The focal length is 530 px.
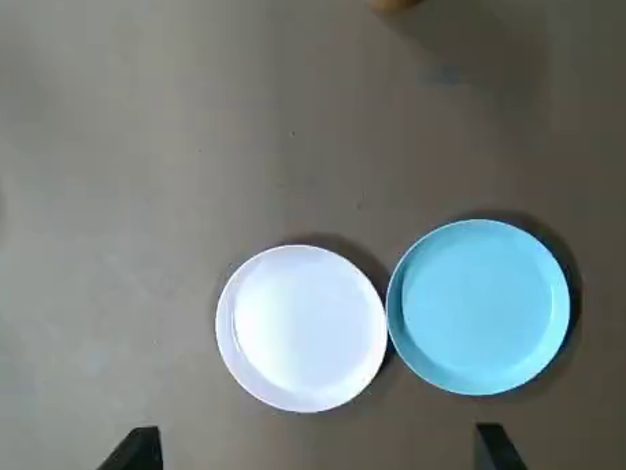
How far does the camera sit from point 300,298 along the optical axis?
57.0cm

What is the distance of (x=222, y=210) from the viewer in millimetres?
576

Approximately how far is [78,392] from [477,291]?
1.559 ft

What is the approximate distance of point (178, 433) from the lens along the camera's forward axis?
2.052 feet

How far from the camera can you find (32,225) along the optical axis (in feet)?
2.033

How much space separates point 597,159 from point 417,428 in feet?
1.107

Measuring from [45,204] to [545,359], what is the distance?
0.565m

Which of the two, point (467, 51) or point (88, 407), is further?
point (88, 407)

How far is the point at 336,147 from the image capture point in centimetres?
54.4

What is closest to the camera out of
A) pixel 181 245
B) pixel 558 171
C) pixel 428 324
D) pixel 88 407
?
pixel 558 171

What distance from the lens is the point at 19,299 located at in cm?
63.7

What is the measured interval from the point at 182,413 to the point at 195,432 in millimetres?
27

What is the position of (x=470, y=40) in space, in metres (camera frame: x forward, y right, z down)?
(0.506, 0.153, -0.189)

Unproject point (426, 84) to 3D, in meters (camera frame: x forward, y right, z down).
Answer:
(0.519, 0.113, -0.149)

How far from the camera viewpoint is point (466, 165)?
0.523 meters

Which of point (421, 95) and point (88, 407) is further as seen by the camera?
point (88, 407)

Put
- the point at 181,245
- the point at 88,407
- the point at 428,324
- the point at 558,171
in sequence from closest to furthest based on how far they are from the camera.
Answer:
the point at 558,171, the point at 428,324, the point at 181,245, the point at 88,407

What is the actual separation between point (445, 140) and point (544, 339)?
8.94 inches

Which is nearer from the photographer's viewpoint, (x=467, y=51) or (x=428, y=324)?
(x=467, y=51)

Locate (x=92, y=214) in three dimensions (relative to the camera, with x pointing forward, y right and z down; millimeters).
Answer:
(605, -243, -23)

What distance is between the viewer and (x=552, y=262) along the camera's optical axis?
0.509m

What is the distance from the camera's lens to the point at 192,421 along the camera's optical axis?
24.40 inches

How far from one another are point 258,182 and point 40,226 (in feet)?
0.850
